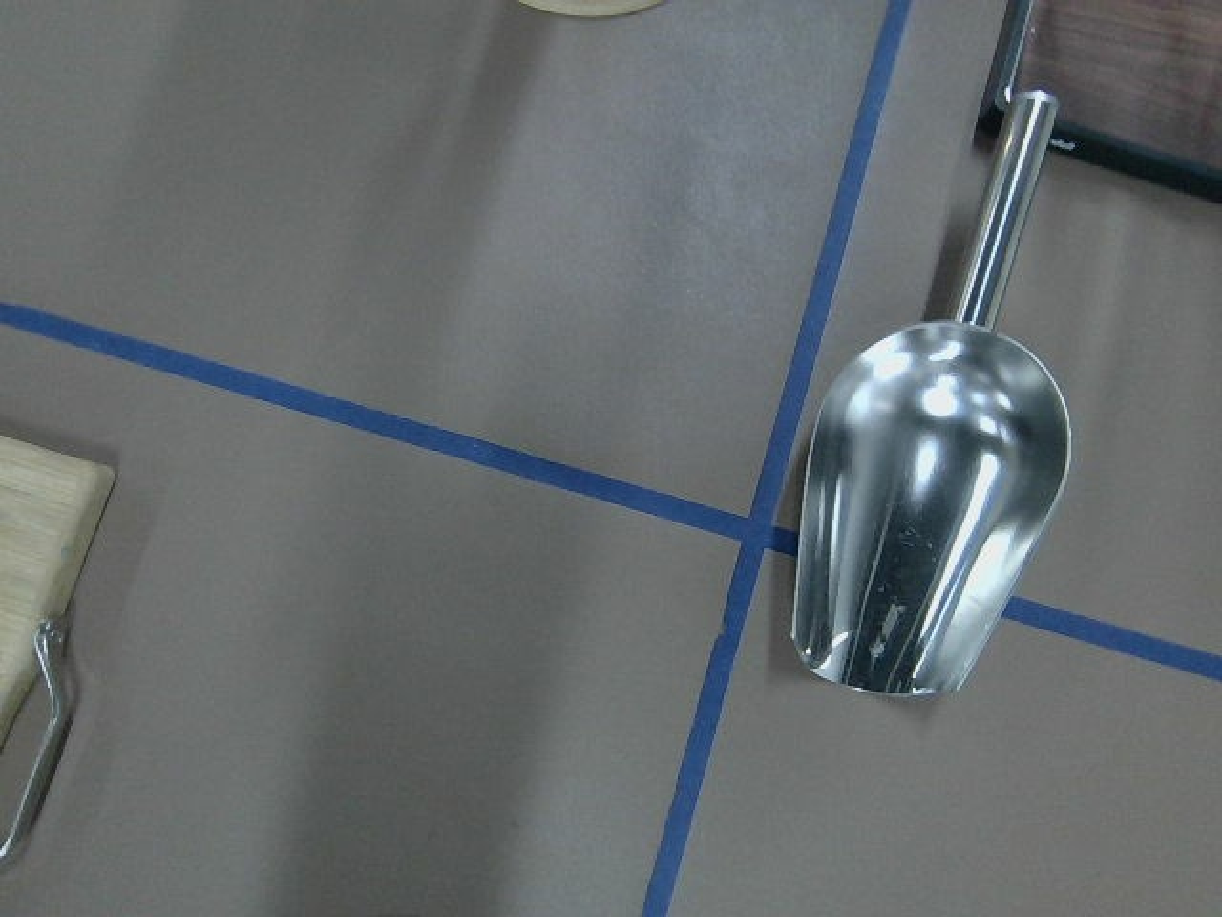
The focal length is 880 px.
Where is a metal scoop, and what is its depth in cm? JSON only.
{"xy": [940, 447], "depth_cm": 33.3}
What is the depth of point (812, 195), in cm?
38.8
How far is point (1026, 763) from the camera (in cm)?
35.8
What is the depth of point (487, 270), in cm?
37.9
